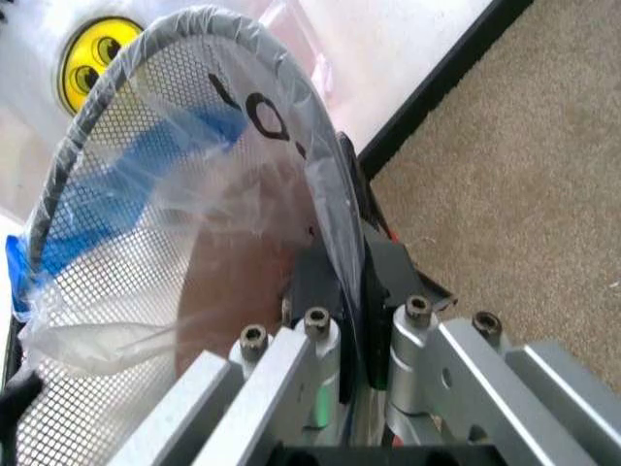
From the camera's point of view, is the spot at (466, 124) more than 29cm away?
Yes.
From the camera's point of view, is the spot at (606, 73) more than 20cm away?
Yes.
From the camera's point of view, is the spot at (290, 38) more than 60cm away?
No.
